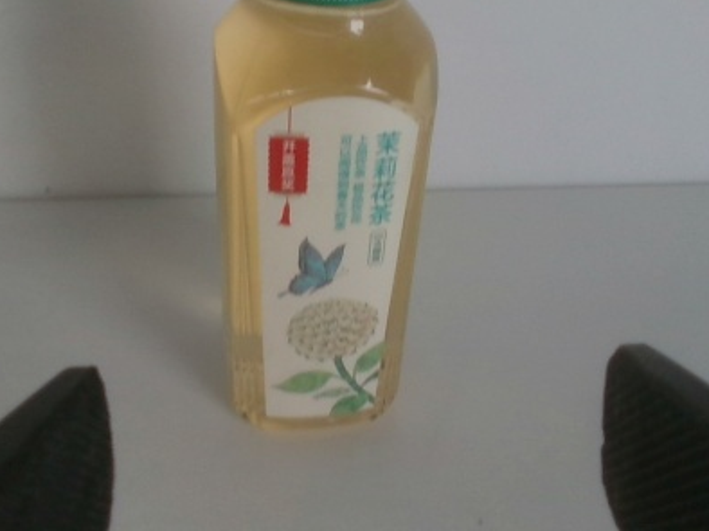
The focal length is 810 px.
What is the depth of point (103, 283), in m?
0.345
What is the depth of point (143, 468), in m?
0.272
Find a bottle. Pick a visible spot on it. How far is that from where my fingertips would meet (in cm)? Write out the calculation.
Where the fingertips would meet: at (364, 419), depth ≈ 11.9 cm
Bottle: at (326, 51), depth ≈ 21.3 cm
Forward = object depth - fingertip depth = 21.3 - 11.9 = 9.4 cm
Right of the fingertips ≈ -0.7 cm
Down from the fingertips ≈ -7.2 cm
Distance = sqrt(forward^2 + right^2 + down^2) = sqrt(9.4^2 + (-0.7)^2 + (-7.2)^2) = 11.9 cm
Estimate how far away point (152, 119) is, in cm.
38.5
